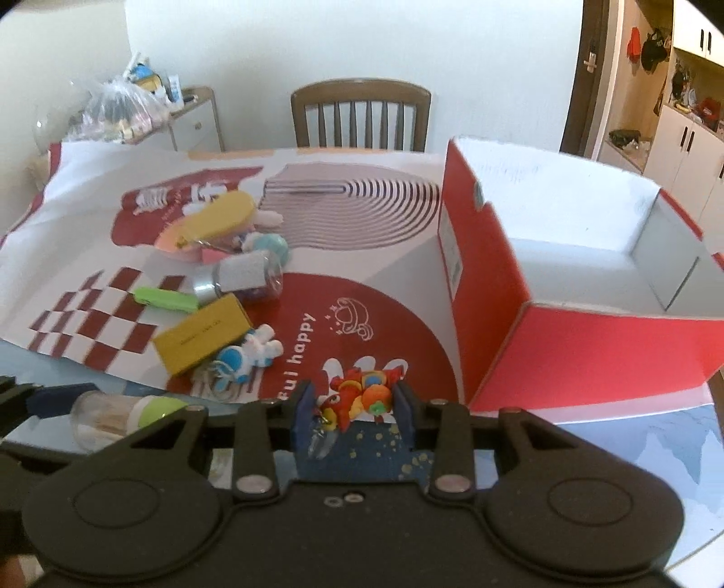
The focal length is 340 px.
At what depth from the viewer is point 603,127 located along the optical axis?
75.01 inches

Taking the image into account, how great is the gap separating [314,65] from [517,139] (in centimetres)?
75.8

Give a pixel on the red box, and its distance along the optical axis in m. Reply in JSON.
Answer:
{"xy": [565, 343], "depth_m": 0.145}

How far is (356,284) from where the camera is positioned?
0.957ft

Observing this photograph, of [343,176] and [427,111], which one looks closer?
[343,176]

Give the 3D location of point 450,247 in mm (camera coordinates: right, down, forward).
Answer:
(83, -54, 282)

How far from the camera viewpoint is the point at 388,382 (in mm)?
143

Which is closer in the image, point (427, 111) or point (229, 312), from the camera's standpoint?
point (229, 312)

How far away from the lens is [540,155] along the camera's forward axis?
26.7 centimetres

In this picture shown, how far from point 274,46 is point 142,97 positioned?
48.1 cm

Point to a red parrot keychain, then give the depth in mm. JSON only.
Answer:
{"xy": [357, 396], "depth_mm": 139}

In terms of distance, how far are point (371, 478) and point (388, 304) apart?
14.2 centimetres

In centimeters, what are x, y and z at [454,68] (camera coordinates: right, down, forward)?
(32.3, -78.7, 85.7)

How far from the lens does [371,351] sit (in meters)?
0.24

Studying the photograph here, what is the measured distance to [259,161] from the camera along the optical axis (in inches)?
19.50

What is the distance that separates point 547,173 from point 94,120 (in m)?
1.00

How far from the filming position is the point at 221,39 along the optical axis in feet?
2.67

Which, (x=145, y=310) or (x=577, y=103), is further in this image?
(x=577, y=103)

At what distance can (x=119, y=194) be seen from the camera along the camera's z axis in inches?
17.90
